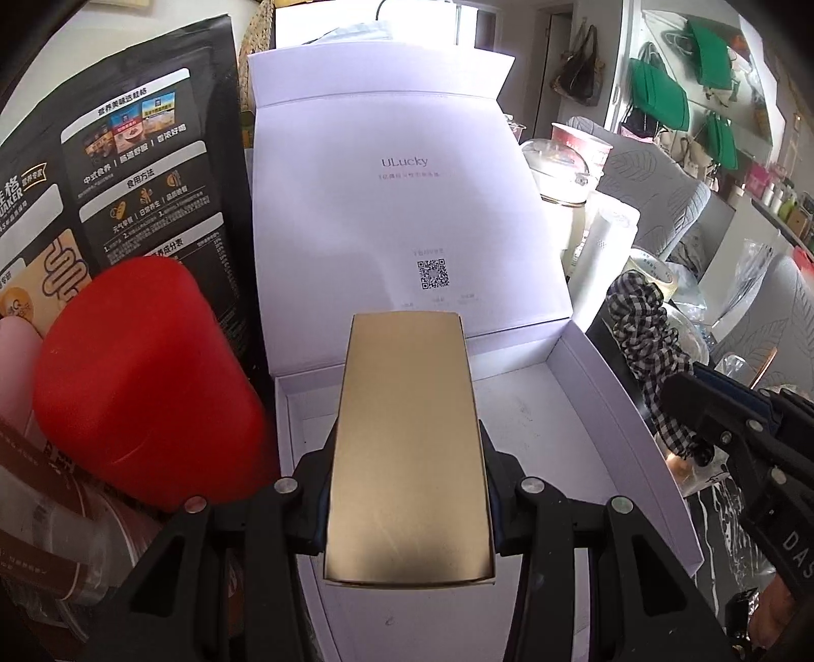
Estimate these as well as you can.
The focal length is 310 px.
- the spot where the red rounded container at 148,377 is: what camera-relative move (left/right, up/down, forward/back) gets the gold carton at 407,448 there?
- Left: 84 millimetres; up: 19 millimetres; back: 11 millimetres
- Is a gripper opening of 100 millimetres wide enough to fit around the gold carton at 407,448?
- Yes
